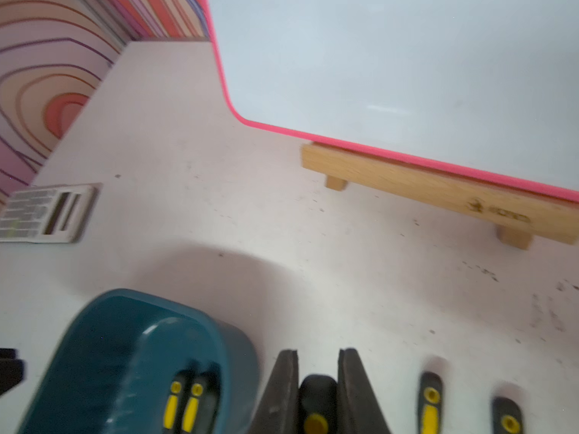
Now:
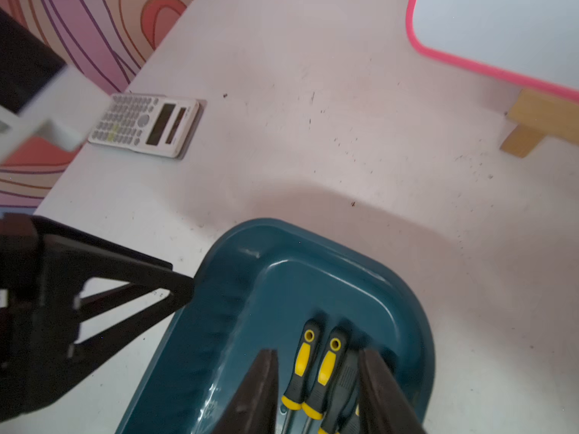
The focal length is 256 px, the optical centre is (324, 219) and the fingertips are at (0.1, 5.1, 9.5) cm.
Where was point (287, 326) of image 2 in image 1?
[163, 382]
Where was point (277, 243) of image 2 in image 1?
[145, 306]
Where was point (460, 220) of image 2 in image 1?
[301, 252]
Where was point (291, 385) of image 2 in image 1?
out of view
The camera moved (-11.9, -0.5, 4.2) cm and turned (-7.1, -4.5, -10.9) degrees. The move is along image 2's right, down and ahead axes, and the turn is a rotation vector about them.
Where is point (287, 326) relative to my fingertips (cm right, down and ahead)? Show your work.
In image 1: (163, 382)
Lens distortion: small
With the camera's turn undone = (163, 382) rotated by (7.1, 4.5, 10.9) degrees = (176, 307)
Shift in x = 176 - 287 = -111 px
Pixels from centre = 176 - 324 = -148 px
Depth = (focal length * move right - pixels from centre * move ahead) / shift = (256 * (-11.9) - (-148) * 4.2) / (-111) = (-3046.4 - (-621.6)) / (-111) = -2424.8 / (-111) = 21.8 cm
Right of the camera: about -3.1 cm
Down from the camera: about 8.6 cm
Offset = (right, down, depth) - fingertips = (-3.1, 8.6, 21.8) - (0.1, 5.1, 9.5) = (-3.2, 3.5, 12.3) cm
If I closed now, would that point be between the fingertips? no
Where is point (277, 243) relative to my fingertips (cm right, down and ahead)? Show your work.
In image 1: (145, 306)
Lens distortion: small
With the camera's turn undone = (145, 306) rotated by (7.1, 4.5, 10.9) degrees = (168, 238)
Shift in x = 168 - 277 = -109 px
Pixels from centre = 168 - 324 = -156 px
Depth = (focal length * move right - pixels from centre * move ahead) / shift = (256 * (-11.9) - (-156) * 4.2) / (-109) = (-3046.4 - (-655.2)) / (-109) = -2391.2 / (-109) = 21.9 cm
Right of the camera: about -4.0 cm
Down from the camera: about 1.9 cm
Offset = (right, down, depth) - fingertips = (-4.0, 1.9, 21.9) - (0.1, 5.1, 9.5) = (-4.1, -3.2, 12.4) cm
If I closed now, would that point be between the fingertips? no
